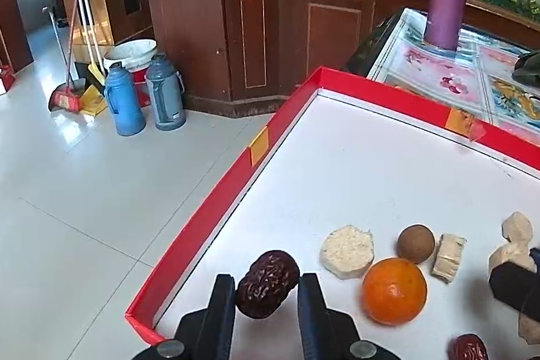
### Would moving the wrinkled dark red date a bit to the left, as the camera sees it, bring it sideways closer to the orange at [394, 292]?
no

### Filling the blank in 'the orange at [394, 292] is to the ___ of the wrinkled dark red date', which word makes it false, left or right?
left

